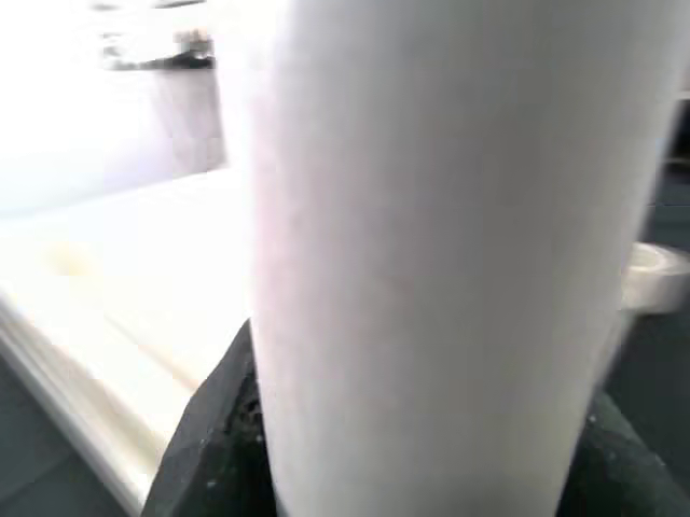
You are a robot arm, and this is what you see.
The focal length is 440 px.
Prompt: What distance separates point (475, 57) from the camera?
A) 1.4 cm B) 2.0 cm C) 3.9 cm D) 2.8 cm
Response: C

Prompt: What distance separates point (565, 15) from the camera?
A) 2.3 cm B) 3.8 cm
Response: B

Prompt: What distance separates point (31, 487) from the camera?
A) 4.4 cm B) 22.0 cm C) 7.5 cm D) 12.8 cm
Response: B

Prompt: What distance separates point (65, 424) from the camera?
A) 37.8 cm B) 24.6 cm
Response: B

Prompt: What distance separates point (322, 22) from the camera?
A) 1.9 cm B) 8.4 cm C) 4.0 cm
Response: C

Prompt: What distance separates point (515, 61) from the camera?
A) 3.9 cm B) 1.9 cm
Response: A

